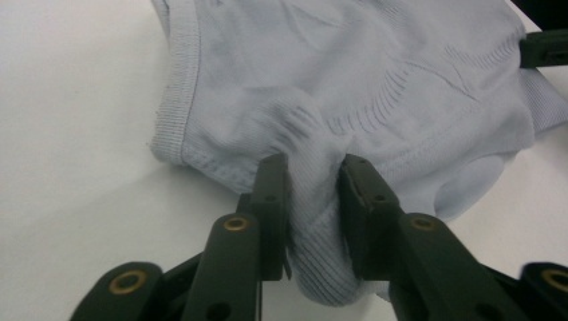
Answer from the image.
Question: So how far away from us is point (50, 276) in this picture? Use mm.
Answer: Around 102 mm.

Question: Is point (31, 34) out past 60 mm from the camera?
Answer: Yes.

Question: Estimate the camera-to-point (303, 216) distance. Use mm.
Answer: Around 93 mm.

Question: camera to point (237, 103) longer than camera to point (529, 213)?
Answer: No.

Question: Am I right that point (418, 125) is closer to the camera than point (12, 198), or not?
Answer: No.

